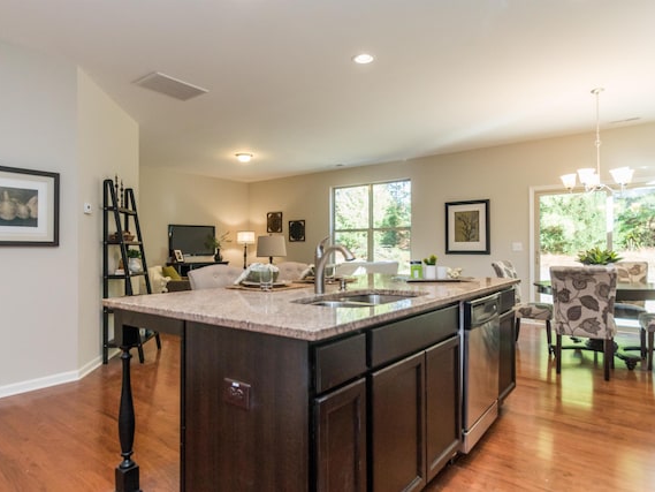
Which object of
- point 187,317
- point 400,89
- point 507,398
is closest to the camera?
point 187,317

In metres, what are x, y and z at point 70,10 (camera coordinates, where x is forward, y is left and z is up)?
(2.53, 1.57, 1.43)

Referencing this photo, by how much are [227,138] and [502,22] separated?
3.73m

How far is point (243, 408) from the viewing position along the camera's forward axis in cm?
133

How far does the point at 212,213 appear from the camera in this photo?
8446 millimetres

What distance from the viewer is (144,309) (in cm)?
163

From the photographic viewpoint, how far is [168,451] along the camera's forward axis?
218 cm

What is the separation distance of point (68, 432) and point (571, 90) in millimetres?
4723

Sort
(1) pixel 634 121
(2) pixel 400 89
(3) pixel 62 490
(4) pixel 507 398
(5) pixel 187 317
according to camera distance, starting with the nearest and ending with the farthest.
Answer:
(5) pixel 187 317
(3) pixel 62 490
(4) pixel 507 398
(2) pixel 400 89
(1) pixel 634 121

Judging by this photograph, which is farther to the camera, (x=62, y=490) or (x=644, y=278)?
(x=644, y=278)

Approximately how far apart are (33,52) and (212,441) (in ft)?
10.7

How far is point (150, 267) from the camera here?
7.08 metres

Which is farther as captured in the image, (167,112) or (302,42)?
(167,112)

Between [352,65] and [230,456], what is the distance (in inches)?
115

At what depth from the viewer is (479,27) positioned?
9.03 feet

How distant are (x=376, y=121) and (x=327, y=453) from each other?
4161 millimetres

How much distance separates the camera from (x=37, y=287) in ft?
10.4

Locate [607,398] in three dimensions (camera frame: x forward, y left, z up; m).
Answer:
(2.97, -1.98, -1.08)

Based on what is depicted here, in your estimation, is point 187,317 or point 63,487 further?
point 63,487

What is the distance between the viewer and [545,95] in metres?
3.97

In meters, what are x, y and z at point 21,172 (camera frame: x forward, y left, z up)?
(3.05, 2.26, 0.54)

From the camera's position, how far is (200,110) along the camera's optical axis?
4.36 meters

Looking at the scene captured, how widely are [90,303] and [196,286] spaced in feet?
5.81
